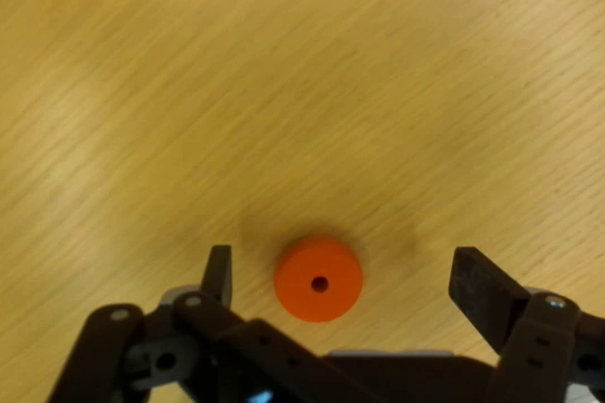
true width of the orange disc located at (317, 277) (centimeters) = 3.7
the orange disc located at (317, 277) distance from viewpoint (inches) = 7.0
